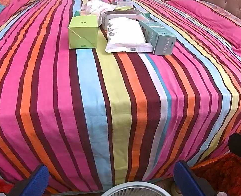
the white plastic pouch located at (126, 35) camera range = 28.3 centimeters.
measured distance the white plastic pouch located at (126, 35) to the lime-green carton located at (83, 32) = 8.1 centimeters.
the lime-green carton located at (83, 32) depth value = 26.8 centimeters.
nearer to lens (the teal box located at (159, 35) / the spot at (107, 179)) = The teal box located at (159, 35).
